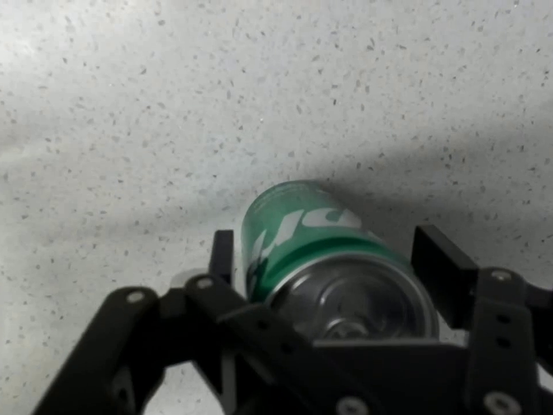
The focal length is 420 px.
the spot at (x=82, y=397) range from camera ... 78 millimeters
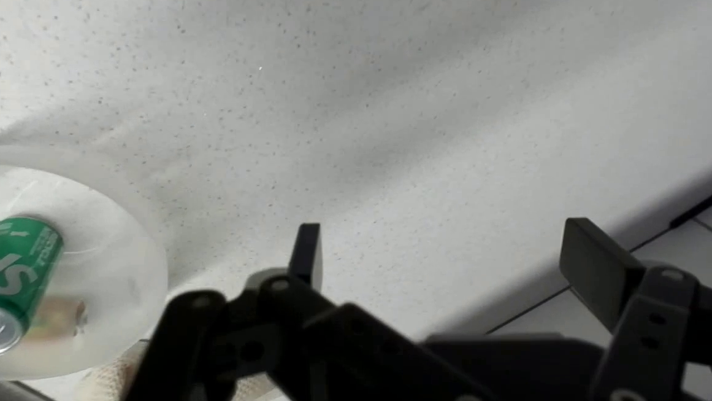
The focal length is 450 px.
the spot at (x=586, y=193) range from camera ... 568 millimeters
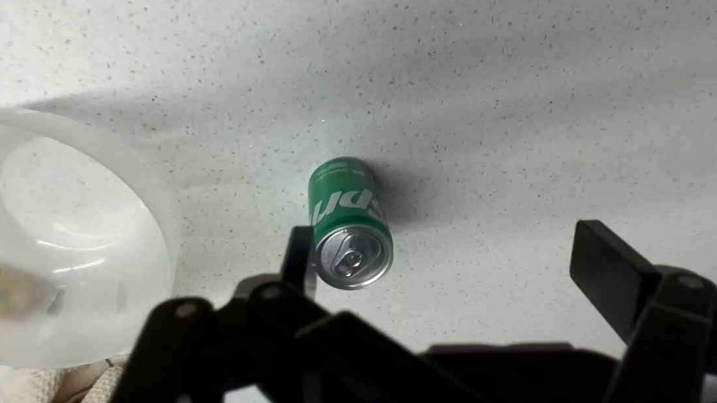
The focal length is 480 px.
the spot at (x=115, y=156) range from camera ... 327 millimeters
